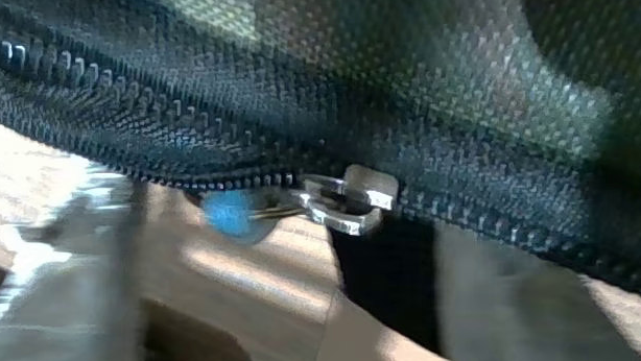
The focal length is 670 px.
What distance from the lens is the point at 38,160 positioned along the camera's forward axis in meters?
0.320

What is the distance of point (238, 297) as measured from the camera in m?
0.319

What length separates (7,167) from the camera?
0.329 meters

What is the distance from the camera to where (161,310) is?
0.342 meters

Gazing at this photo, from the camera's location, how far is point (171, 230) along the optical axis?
0.313m

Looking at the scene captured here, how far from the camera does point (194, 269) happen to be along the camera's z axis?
31.9cm

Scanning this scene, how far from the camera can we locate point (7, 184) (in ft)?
1.098
